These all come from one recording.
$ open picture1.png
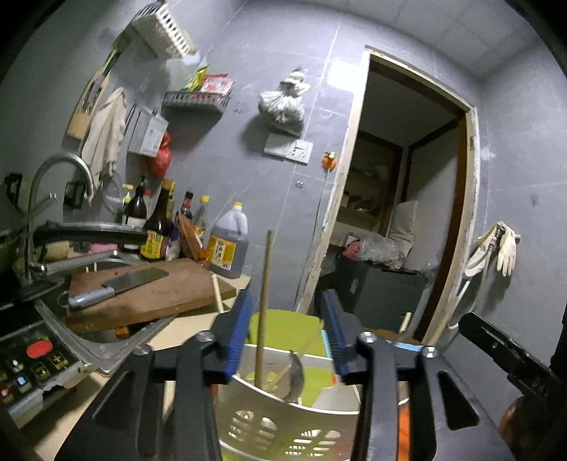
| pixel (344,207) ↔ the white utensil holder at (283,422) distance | 2.105 metres |
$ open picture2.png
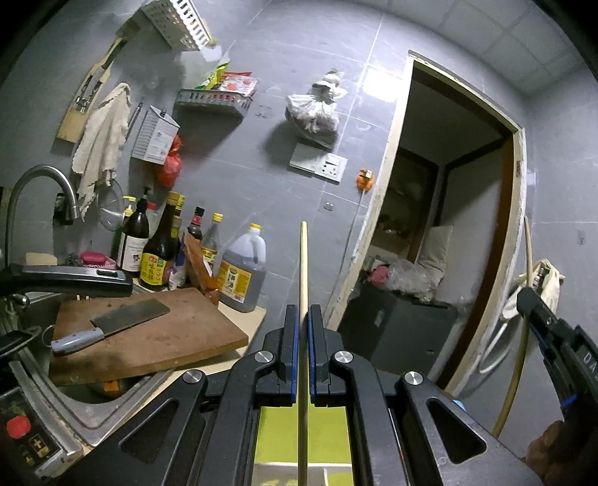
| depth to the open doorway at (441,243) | 1.510 metres |
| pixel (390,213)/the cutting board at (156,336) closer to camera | The cutting board at (156,336) |
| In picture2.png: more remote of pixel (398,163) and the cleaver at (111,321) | Pixel (398,163) |
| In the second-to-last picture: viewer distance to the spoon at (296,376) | 0.132 metres |
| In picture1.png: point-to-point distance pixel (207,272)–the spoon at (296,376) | 0.456 metres |
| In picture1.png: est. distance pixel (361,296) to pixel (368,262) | 0.245 metres |
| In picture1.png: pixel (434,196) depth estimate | 1.344 metres |
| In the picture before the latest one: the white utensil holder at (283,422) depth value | 0.120 metres |
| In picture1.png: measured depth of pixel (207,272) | 0.537 metres |
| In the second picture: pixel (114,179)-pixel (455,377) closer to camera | Pixel (114,179) |
